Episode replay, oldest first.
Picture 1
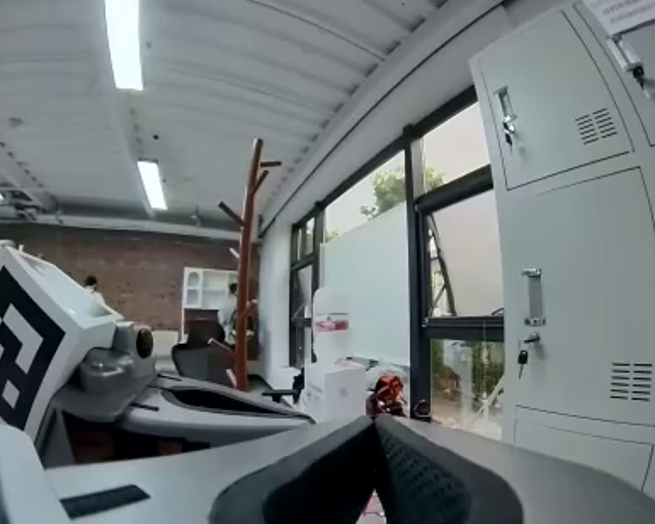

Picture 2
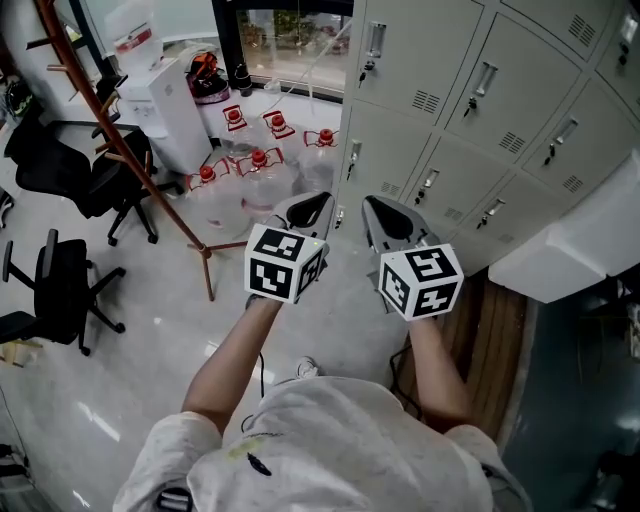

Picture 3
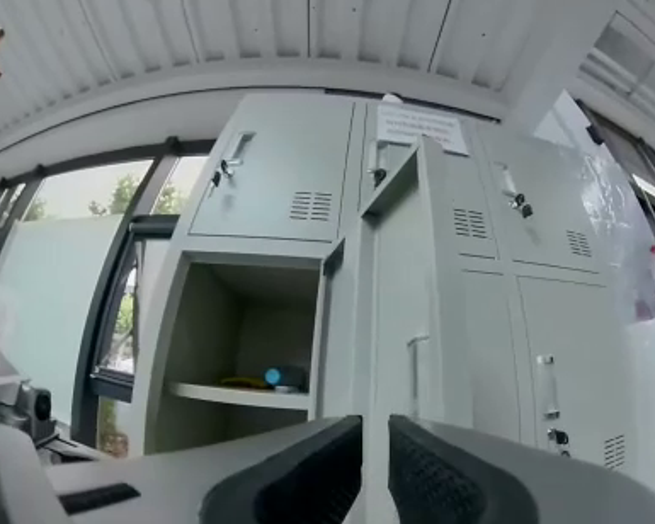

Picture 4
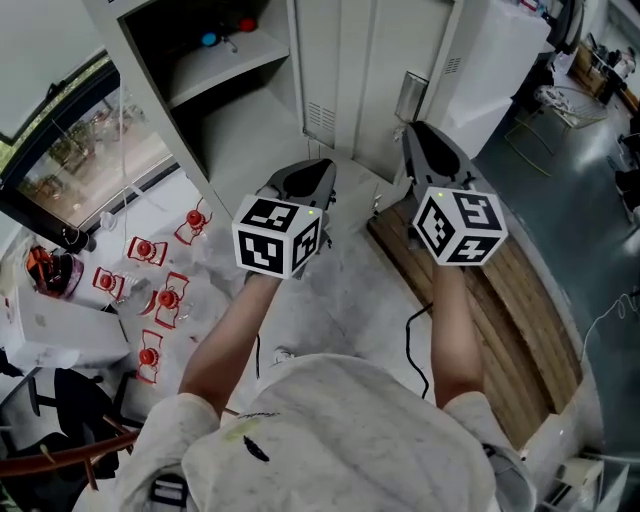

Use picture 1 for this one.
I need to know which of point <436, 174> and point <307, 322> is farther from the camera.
point <307, 322>
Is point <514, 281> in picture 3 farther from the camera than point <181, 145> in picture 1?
no
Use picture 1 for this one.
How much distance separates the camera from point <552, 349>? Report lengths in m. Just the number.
0.33
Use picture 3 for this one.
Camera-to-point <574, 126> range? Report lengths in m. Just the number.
1.44
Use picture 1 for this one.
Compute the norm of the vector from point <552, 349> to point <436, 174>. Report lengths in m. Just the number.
1.60
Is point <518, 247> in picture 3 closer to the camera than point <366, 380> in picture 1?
yes
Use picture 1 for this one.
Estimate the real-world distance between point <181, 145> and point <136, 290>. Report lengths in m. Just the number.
2.46
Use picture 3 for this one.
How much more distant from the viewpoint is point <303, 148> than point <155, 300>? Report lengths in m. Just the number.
0.14
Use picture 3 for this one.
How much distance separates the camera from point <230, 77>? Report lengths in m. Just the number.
1.35
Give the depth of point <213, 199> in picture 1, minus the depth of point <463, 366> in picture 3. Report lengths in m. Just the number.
3.66
